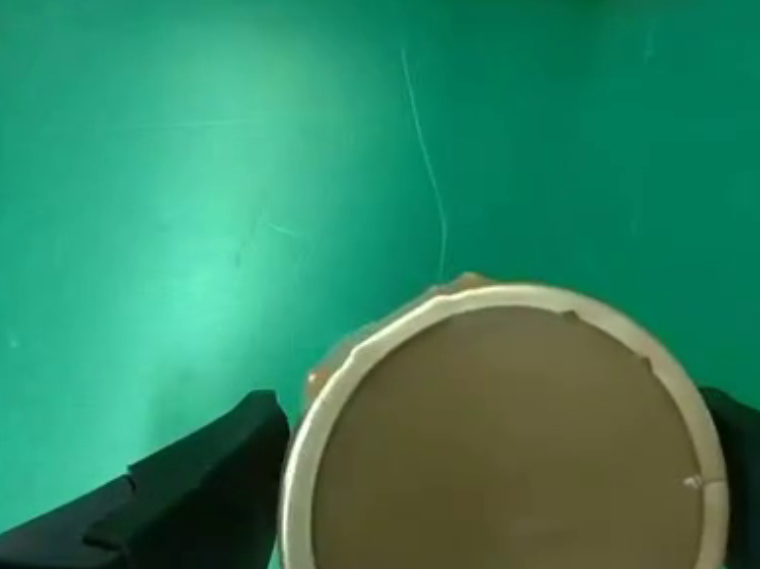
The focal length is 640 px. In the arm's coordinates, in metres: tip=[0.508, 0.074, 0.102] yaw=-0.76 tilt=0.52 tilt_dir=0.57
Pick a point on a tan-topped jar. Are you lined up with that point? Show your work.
Tan-topped jar: pixel (505, 473)
Spot straight below the gripper: (486, 424)
Gap right in the image ≈ -0.002 m
Gap up in the image ≈ -0.007 m
Image right, in the arm's axes = (cos(yaw), sin(yaw)) = (cos(-0.76), sin(-0.76)) = (0.725, -0.689)
Image up, in the arm's axes = (-sin(yaw), cos(yaw)) = (0.689, 0.725)
Move = gap right × image right + gap up × image up = -0.002 × (0.725, -0.689) + (-0.007) × (0.689, 0.725) = (-0.006, -0.004) m
Goal = tip + move = (0.508, 0.074) + (-0.006, -0.004) = (0.502, 0.070) m
Length of the move = √((-0.006)² + (-0.004)²) = 0.007 m
Lined up (within 0.02 m)? 0.007 < 0.02, so yes
